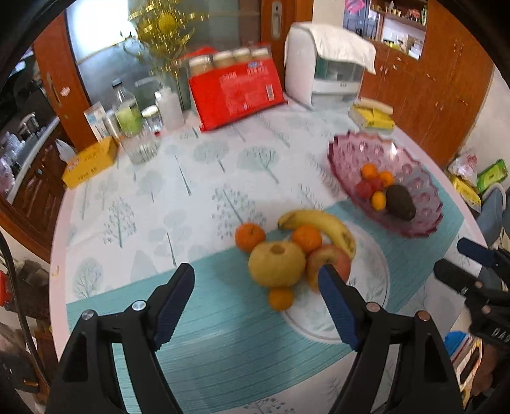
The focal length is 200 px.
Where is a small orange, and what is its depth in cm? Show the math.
Location: (250, 235)
Edge pixels: (236, 245), (259, 226)
Size in the image = √((259 − 236)² + (245 − 226)²) = 30 px
Actual size ≈ 4.3 cm
Distance = focal length × actual size / size in the image = 200 × 4.3 / 30 = 28.7 cm
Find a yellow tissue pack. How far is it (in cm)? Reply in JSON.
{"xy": [99, 155], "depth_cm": 38.7}
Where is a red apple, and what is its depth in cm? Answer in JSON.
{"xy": [328, 253], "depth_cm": 23.5}
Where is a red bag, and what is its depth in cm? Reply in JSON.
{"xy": [229, 94], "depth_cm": 42.4}
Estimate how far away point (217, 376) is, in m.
0.19
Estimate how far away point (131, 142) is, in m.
0.37
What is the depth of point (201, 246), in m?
0.30
